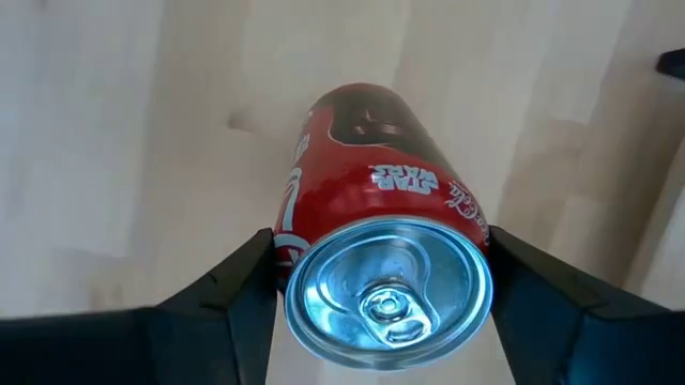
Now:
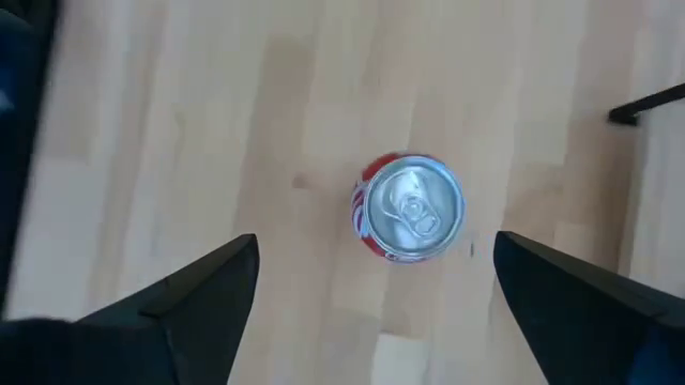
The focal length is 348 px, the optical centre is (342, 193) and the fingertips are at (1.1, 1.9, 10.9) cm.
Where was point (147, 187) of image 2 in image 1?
out of view
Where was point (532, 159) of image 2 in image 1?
[551, 113]
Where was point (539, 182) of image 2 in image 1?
[554, 143]
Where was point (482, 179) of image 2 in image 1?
[485, 135]
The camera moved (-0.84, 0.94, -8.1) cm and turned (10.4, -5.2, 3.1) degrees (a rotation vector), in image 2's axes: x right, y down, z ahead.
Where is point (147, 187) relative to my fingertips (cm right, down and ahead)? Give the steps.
Same point in image 1: out of view, so can't triangulate
Estimated depth ≈ 30.5 cm
Right of the camera ≈ -17.3 cm
Down from the camera ≈ -0.6 cm
From the fingertips = (right, down, depth) - fingertips = (-17.3, -0.6, 30.5) - (1.1, 1.9, 10.9) = (-18.4, -2.5, 19.6) cm
Is that point where the fingertips would close? no
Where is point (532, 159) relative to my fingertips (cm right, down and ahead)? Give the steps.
Same point in image 1: (551, 113)
Lens distortion: small
With the camera's turn undone = (551, 113) rotated by (-10.4, 5.2, -3.1) degrees = (587, 162)
Parallax in x = 587 - 532 = 55 px
Pixels from centre = 587 - 342 = 245 px
Depth = (focal length * move right - pixels from centre * move ahead) / parallax = (348 * (-0.84) - 245 * (-8.1)) / 55 = (-292.32 - (-1984.5)) / 55 = 1692.18 / 55 = 30.8 cm
Right of the camera = (x - centre x) * depth / focal length = (532 - 342) * 30.8 / 348 = 16.8 cm
Down from the camera = (y - centre y) * depth / focal length = (159 - 193) * 30.8 / 348 = -3.0 cm
From the fingertips = (right, down, depth) - fingertips = (16.8, -3.0, 30.8) - (1.1, 1.9, 10.9) = (15.7, -4.9, 19.9) cm
Is that point where the fingertips would close? no
